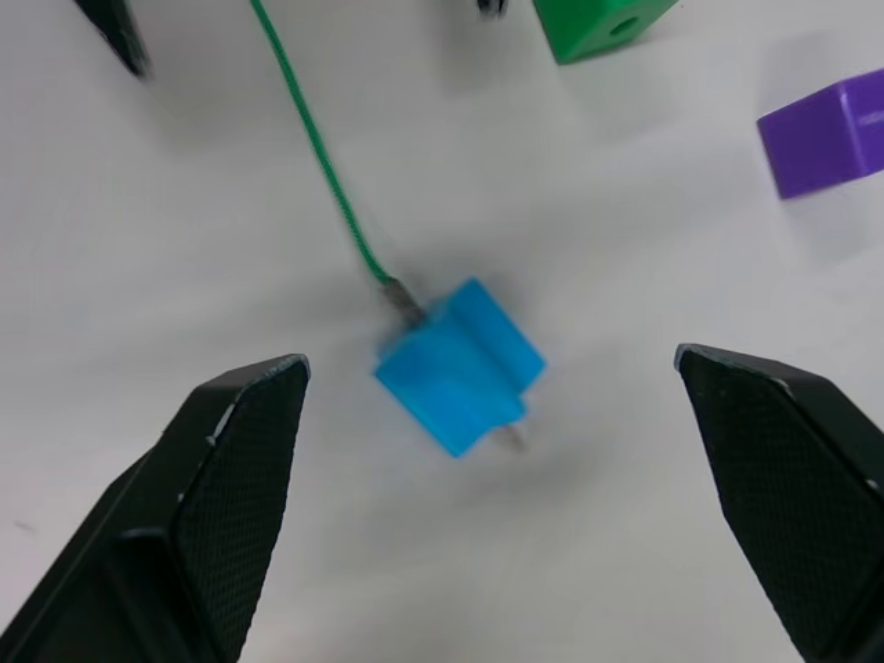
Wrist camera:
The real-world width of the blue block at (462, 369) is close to 3.6 cm.
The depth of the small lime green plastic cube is 14.8 cm.
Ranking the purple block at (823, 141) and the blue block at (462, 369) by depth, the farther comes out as the purple block.
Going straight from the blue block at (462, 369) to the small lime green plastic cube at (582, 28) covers 10.0 cm.
